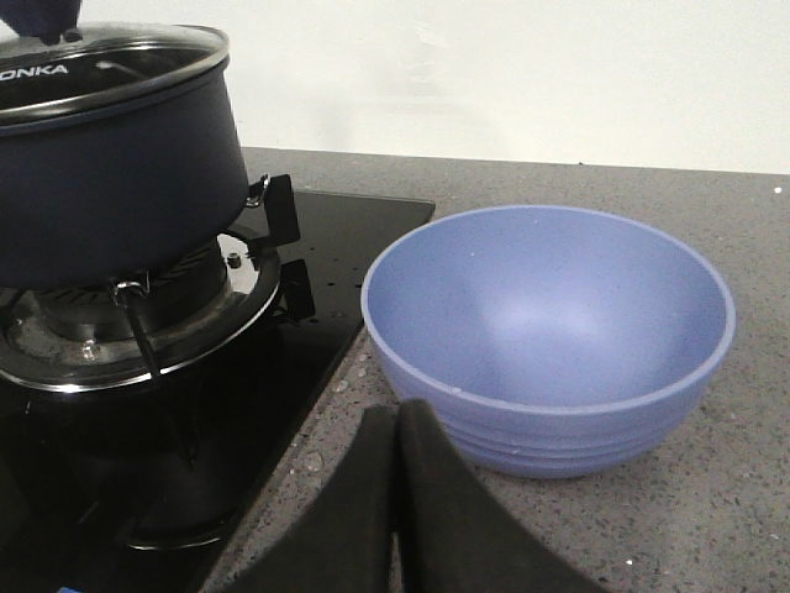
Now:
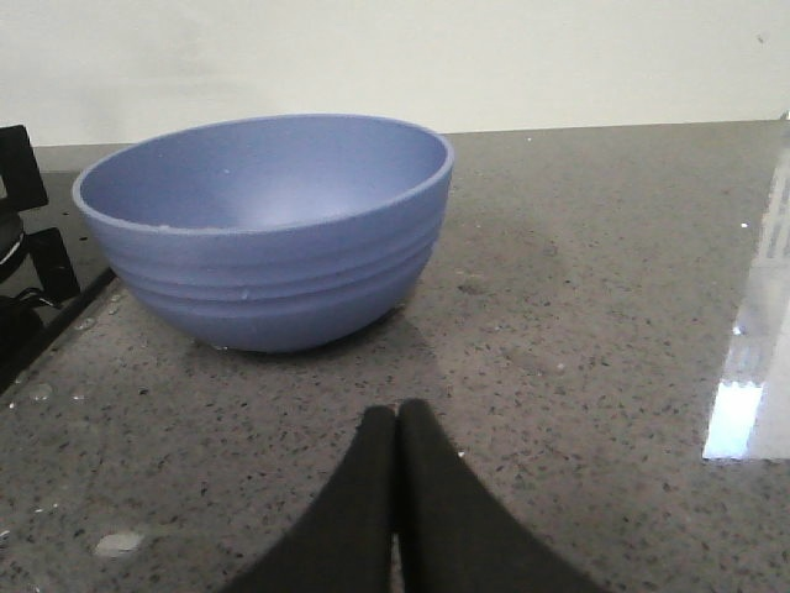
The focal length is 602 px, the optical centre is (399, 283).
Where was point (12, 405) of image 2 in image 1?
[294, 474]
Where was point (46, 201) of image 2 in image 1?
[298, 238]
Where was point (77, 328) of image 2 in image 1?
[334, 390]
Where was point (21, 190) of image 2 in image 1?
[281, 230]
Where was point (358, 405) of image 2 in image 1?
[601, 550]
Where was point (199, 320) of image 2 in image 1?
[463, 450]
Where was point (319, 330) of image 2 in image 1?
[571, 474]
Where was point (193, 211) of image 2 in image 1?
[438, 292]
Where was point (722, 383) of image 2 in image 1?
out of view
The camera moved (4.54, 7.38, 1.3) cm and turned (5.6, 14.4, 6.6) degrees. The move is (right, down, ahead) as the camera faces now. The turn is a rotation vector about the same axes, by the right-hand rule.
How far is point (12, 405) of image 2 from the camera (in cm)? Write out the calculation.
In image 1: (294, 474)
Lens distortion: small
Corrected for the turn = (294, 474) rotated by (-5.6, -14.4, -6.6) degrees = (150, 581)
Parallax in y = 581 - 405 = 176 px
Pixels from centre = 581 - 283 = 298 px
Depth = (focal length * move down - pixels from centre * move ahead) / parallax = (602 * 7.38 - 298 * 1.3) / 176 = (4442.76 - 387.4) / 176 = 4055.36 / 176 = 23.0 cm
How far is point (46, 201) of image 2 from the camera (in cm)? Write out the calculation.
In image 1: (298, 238)
Lens distortion: small
Corrected for the turn = (298, 238) rotated by (-5.6, -14.4, -6.6) degrees = (131, 318)
Parallax in y = 318 - 201 = 117 px
Pixels from centre = 318 - 283 = 35 px
Depth = (focal length * move down - pixels from centre * move ahead) / parallax = (602 * 7.38 - 35 * 1.3) / 117 = (4442.76 - 45.5) / 117 = 4397.26 / 117 = 37.6 cm
